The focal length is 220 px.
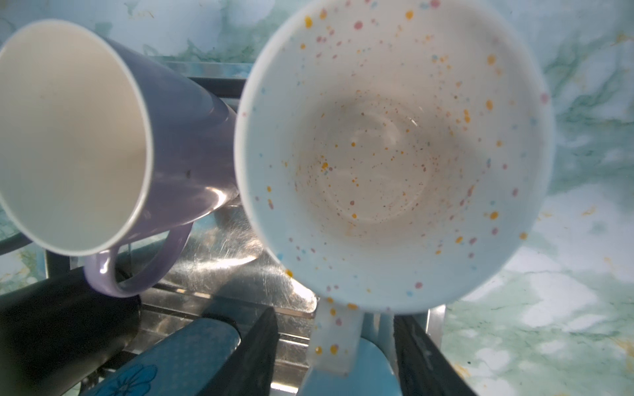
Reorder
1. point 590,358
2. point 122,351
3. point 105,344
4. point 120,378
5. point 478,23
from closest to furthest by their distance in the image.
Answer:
point 478,23
point 120,378
point 590,358
point 105,344
point 122,351

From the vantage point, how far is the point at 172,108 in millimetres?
94

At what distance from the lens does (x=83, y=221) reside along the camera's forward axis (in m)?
0.109

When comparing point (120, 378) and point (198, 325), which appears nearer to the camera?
point (120, 378)

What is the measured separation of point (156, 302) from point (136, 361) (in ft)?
0.241

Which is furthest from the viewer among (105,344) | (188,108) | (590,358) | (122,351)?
(122,351)

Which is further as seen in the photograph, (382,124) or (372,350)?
(372,350)

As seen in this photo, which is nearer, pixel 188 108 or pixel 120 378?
pixel 188 108

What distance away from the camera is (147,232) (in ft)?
0.328

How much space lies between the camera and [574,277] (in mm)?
145

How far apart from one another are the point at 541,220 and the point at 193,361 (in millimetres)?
242

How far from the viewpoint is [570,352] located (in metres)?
0.150

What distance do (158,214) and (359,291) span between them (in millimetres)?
91

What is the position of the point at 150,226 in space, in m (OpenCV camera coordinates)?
(-0.081, 0.014, 0.097)

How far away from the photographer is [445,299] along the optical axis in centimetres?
6.5

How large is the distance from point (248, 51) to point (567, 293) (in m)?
0.271

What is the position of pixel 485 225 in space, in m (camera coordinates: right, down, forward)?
(0.048, 0.010, 0.070)

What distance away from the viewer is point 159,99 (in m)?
0.088

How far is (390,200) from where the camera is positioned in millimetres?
147

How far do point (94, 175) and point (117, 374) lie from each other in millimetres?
108

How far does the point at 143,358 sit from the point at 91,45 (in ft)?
0.532

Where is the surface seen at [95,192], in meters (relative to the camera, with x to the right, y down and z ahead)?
(-0.133, 0.000, 0.122)

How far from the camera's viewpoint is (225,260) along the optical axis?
183 mm
